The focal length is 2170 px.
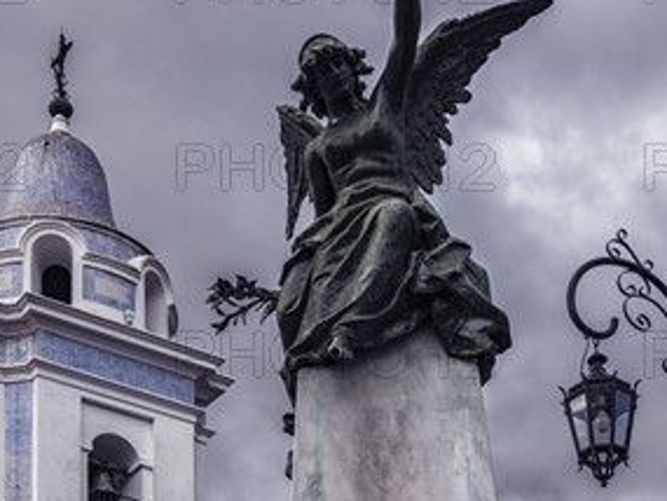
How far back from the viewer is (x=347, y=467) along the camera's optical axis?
755 centimetres

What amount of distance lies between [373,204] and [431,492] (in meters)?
1.08

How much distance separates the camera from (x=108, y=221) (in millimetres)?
33975

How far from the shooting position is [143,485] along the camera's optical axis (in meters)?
31.9

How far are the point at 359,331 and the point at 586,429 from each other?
429cm

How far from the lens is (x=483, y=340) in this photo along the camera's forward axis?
7.69 m

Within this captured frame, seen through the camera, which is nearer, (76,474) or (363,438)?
(363,438)

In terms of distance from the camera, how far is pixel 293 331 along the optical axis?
309 inches

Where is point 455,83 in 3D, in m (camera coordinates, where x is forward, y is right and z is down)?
(8.43, 0.47, -0.65)

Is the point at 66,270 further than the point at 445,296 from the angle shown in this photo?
Yes

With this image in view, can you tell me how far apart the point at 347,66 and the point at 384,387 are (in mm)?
1275

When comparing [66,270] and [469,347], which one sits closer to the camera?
[469,347]

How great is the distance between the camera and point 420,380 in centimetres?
765

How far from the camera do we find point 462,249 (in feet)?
25.7

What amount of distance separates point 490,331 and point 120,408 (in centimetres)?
2454

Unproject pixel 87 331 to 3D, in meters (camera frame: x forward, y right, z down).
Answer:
(31.74, -3.58, 1.18)

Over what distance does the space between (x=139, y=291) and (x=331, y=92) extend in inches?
995

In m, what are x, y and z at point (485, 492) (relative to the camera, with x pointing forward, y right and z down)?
(7.57, 0.53, 0.85)

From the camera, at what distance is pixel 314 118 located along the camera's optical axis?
27.7 ft

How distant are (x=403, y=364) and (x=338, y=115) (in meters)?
1.06

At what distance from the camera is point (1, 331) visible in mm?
31452
